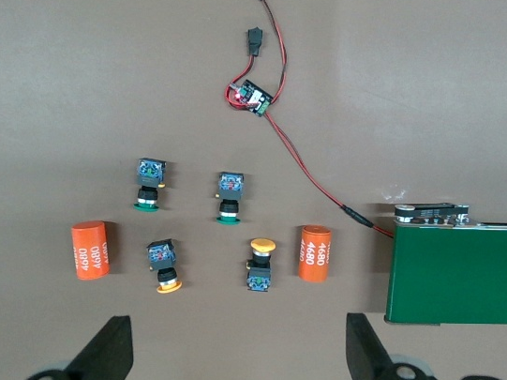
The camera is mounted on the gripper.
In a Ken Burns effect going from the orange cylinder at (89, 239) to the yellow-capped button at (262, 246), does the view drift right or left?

right

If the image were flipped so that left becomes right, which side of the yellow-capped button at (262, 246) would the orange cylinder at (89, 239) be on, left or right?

right

